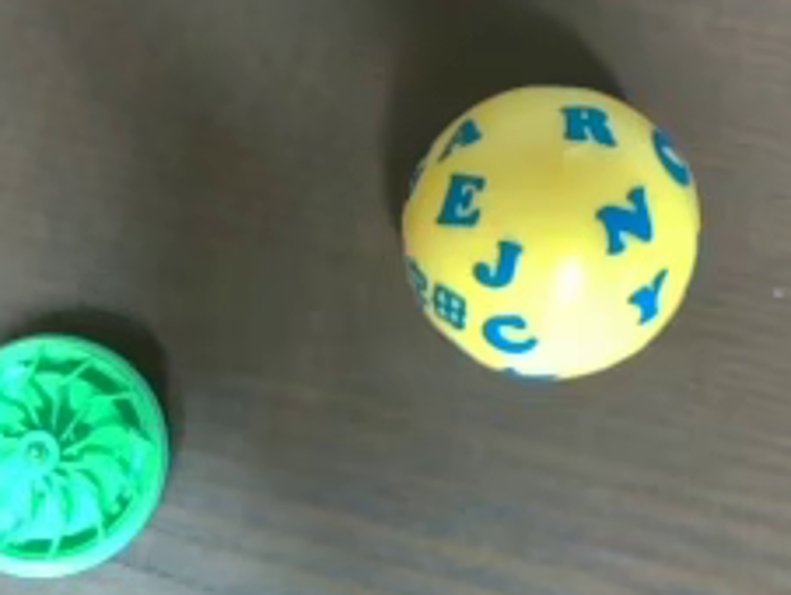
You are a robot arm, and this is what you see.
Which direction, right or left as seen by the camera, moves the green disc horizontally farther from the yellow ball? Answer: Left.
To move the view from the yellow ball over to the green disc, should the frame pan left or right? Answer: Left.
